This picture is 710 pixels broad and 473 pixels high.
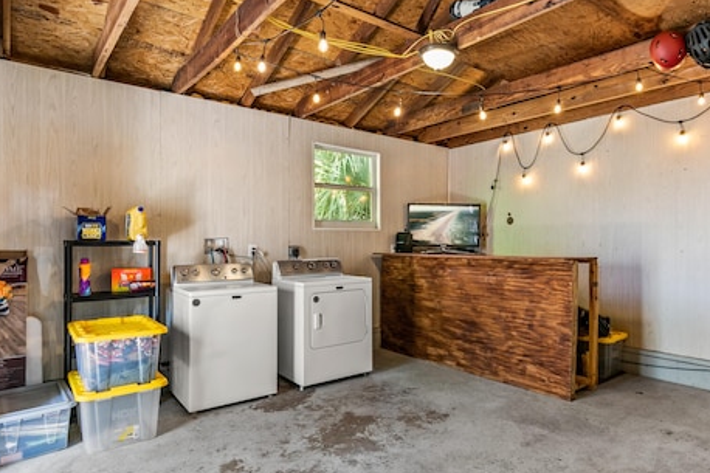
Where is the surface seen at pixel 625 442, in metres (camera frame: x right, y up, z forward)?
(1.73, -1.31, 2.54)

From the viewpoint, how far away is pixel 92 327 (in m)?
3.14

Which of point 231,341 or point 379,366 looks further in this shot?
point 379,366

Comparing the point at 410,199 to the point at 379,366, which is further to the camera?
the point at 410,199

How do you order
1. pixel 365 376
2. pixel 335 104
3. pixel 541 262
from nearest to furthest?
pixel 541 262
pixel 365 376
pixel 335 104

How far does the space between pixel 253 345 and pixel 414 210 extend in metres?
2.69

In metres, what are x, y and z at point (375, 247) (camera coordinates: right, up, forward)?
(0.29, -0.13, 5.28)

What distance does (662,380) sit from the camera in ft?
12.2

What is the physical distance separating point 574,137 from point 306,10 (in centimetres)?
309

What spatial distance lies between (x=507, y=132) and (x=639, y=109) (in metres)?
1.49

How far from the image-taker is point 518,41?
11.3 feet

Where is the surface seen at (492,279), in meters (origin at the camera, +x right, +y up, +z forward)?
(1.28, -0.40, 3.83)

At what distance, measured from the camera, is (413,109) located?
509 centimetres

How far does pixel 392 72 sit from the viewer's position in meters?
3.57

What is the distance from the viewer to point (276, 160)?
4595 mm

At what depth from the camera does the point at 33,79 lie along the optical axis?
353 centimetres

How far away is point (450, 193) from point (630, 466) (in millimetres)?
4198

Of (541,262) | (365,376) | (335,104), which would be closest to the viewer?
(541,262)

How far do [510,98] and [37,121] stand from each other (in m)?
4.08

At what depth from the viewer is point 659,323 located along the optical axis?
12.5 ft

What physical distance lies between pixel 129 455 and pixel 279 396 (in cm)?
115

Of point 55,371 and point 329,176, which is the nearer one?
point 55,371

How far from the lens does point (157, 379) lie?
2968mm
